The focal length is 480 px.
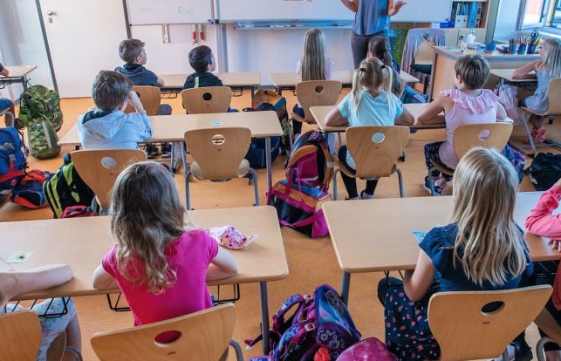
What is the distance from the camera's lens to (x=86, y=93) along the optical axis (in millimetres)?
6651

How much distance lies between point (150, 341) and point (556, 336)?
1380 mm

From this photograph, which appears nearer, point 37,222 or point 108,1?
point 37,222

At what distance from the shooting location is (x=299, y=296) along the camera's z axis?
6.73 ft

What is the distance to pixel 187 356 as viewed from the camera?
1368 millimetres

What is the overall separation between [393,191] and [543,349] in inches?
81.3

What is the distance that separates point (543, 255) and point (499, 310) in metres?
0.43

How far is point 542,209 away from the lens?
1788 mm

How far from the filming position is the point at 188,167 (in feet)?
12.3

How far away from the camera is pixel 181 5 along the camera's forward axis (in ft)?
19.7

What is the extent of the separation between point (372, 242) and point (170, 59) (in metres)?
5.48

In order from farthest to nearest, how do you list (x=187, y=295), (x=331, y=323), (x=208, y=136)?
1. (x=208, y=136)
2. (x=331, y=323)
3. (x=187, y=295)

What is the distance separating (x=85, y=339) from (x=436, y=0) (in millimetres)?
5876

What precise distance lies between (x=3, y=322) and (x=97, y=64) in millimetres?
5775

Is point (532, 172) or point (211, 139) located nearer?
point (211, 139)

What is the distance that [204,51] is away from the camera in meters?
3.98

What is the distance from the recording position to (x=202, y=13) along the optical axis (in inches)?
239

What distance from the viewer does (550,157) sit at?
3.69 m

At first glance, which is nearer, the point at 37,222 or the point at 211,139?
the point at 37,222

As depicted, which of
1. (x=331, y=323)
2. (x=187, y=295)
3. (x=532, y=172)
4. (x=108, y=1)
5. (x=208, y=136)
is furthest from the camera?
(x=108, y=1)

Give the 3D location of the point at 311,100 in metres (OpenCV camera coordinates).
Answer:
(0.27, -0.65, 3.92)

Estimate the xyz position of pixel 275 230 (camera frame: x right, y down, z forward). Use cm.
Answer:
(-2, 19, 185)

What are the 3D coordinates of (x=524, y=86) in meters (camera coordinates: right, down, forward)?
(2.52, -0.96, 4.77)
